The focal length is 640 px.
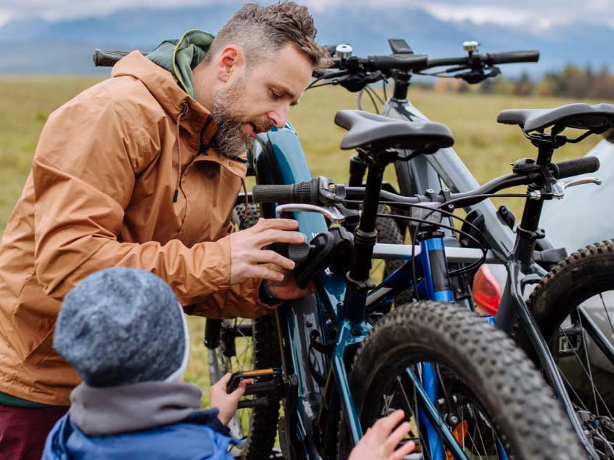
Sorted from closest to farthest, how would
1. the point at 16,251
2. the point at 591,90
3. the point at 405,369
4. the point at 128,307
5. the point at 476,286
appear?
the point at 128,307 < the point at 405,369 < the point at 16,251 < the point at 476,286 < the point at 591,90

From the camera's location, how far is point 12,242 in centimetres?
211

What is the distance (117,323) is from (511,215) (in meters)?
1.75

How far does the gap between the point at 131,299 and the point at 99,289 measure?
0.08 metres

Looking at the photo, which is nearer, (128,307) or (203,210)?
(128,307)

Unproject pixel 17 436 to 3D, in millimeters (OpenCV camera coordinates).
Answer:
(-1003, 717, 2189)

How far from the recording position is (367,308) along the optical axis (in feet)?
7.53

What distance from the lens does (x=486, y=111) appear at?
100 feet

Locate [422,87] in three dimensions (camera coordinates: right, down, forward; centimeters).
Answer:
(1150, -1420, 6385)

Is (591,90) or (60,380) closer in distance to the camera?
(60,380)

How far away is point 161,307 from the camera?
1.41 meters

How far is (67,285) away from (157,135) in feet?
1.80

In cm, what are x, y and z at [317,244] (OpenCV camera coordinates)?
(3, 5, 210)

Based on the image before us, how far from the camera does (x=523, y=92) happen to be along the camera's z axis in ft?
160

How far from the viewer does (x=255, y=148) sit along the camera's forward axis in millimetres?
2768

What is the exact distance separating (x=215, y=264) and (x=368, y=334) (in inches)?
19.9

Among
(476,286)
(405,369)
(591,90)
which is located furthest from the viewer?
(591,90)

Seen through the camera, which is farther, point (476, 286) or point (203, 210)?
point (476, 286)

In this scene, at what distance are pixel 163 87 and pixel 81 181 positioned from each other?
0.44 meters

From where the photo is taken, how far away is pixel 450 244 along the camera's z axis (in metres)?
2.38

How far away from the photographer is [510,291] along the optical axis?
2.04 metres

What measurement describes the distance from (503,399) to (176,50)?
5.34 feet

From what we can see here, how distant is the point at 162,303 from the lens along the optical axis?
1.41 metres
